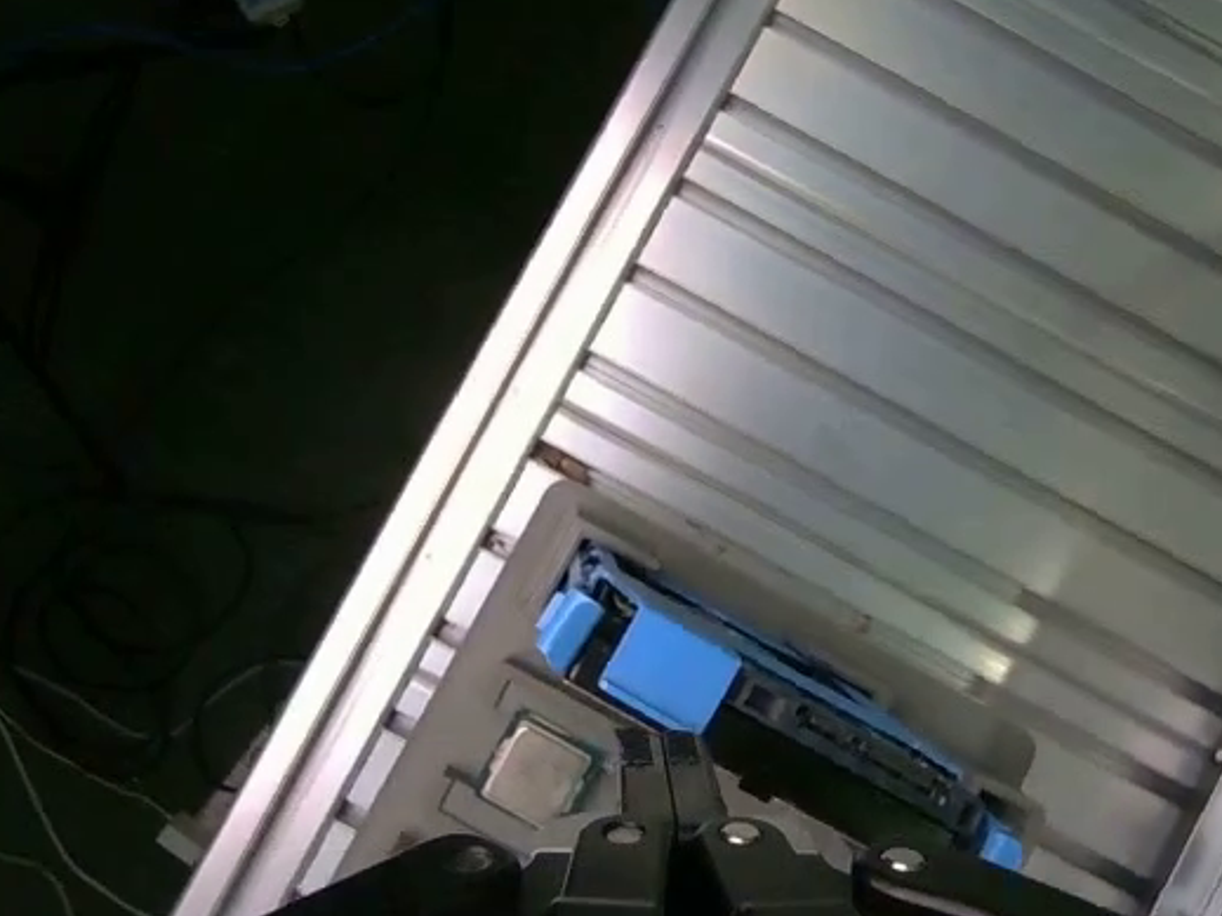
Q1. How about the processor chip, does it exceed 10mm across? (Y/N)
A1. Y

